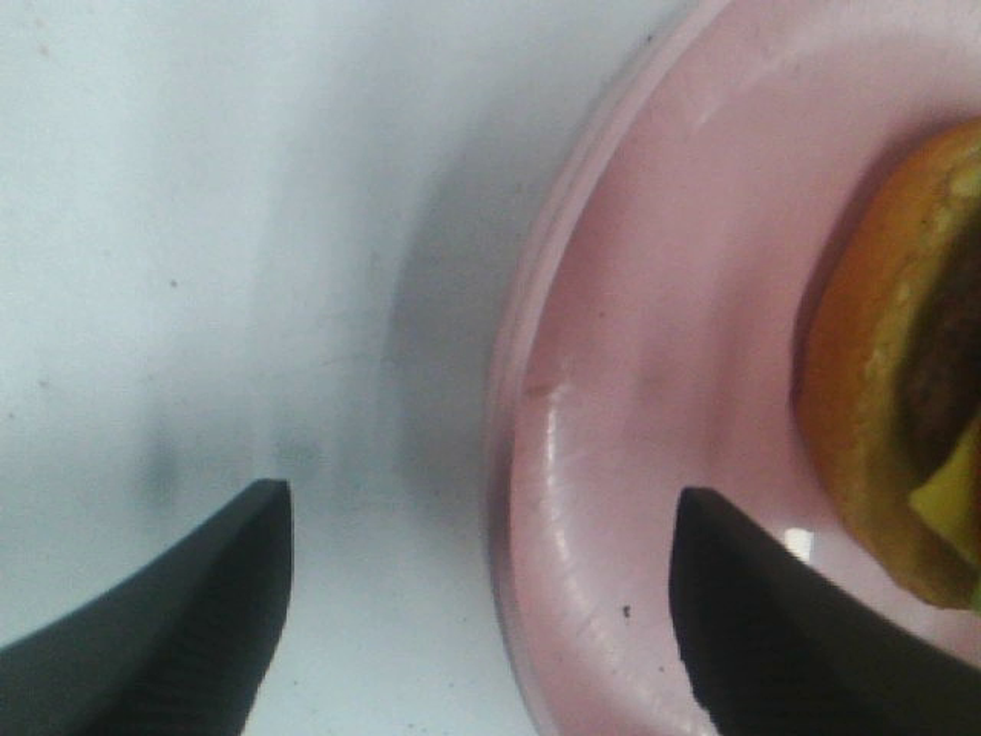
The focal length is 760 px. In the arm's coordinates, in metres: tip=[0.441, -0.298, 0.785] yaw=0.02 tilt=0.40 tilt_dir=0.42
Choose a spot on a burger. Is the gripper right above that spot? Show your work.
Burger: pixel (897, 385)
Spot straight below the gripper: (444, 483)
Offset right in the picture ≈ 0.071 m
Offset up in the picture ≈ 0.021 m
Picture right, in the arm's axes = (cos(yaw), sin(yaw)) = (cos(0.02), sin(0.02)) = (1.000, 0.020)
Picture up, in the arm's axes = (-sin(yaw), cos(yaw)) = (-0.020, 1.000)
Move = offset right · picture right + offset up · picture up = 0.071 · (1.000, 0.020) + 0.021 · (-0.020, 1.000) = (0.071, 0.022) m
Goal = tip + move = (0.441, -0.298) + (0.071, 0.022) = (0.512, -0.276) m
Length of the move = √(0.071² + 0.022²) = 0.074 m
Lined up (within 0.02 m)? 0.074 ≥ 0.02, so no
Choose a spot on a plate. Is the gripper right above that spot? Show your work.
Plate: pixel (644, 385)
Spot straight below the gripper: (444, 483)
Offset right in the picture ≈ 0.036 m
Offset up in the picture ≈ 0.017 m
Picture right, in the arm's axes = (cos(yaw), sin(yaw)) = (cos(0.02), sin(0.02)) = (1.000, 0.020)
Picture up, in the arm's axes = (-sin(yaw), cos(yaw)) = (-0.020, 1.000)
Move = offset right · picture right + offset up · picture up = 0.036 · (1.000, 0.020) + 0.017 · (-0.020, 1.000) = (0.036, 0.018) m
Goal = tip + move = (0.441, -0.298) + (0.036, 0.018) = (0.477, -0.280) m
Length of the move = √(0.036² + 0.018²) = 0.040 m
Lined up (within 0.02 m)? 0.040 ≥ 0.02, so no
